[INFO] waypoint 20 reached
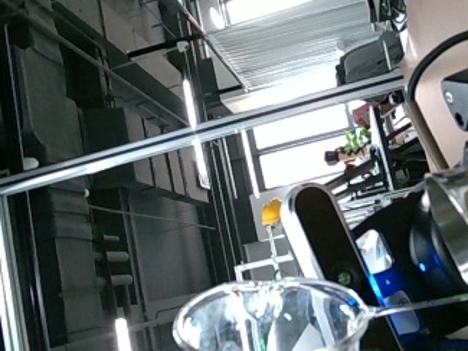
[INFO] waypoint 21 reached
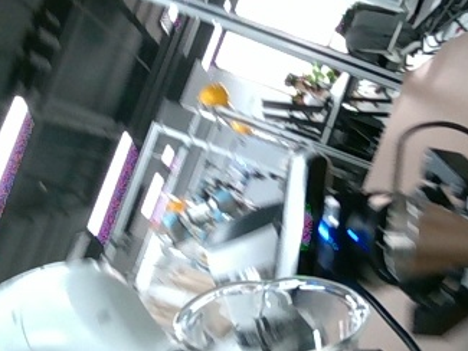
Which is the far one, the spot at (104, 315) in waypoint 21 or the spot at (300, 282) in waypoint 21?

the spot at (104, 315) in waypoint 21

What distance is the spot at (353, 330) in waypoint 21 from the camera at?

5.6 in

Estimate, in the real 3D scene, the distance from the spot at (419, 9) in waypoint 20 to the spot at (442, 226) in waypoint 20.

34.0 in

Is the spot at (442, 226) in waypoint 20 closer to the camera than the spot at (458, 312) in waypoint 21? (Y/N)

Y

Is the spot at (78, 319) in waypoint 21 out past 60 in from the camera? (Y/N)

N

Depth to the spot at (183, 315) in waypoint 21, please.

6.2 in

